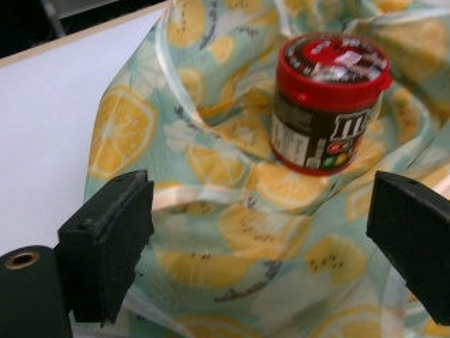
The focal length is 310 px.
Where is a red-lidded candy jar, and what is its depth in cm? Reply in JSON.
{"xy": [325, 103], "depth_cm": 16.8}
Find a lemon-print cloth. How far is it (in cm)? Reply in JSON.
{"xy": [231, 259], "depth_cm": 11.1}
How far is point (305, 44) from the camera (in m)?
0.187
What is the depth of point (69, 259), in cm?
6.4
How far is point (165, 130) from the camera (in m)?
0.149
